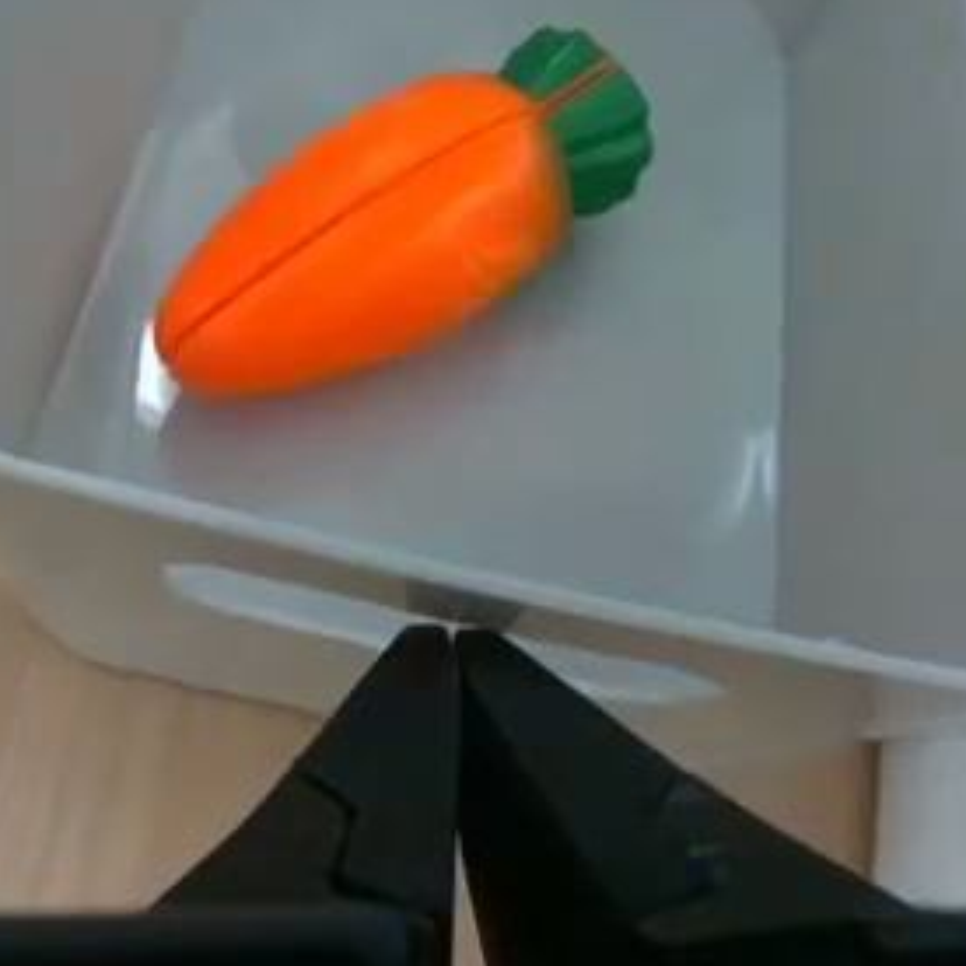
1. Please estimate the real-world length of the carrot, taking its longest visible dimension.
About 9.2 cm.
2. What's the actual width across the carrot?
About 3.6 cm.
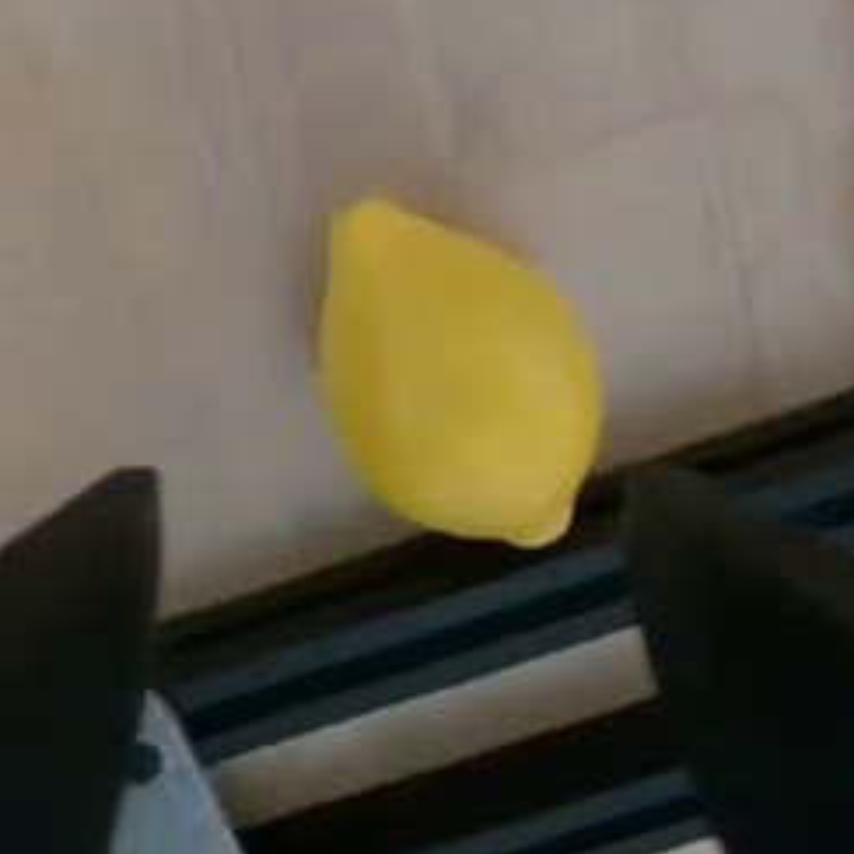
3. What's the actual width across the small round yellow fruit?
About 4.3 cm.
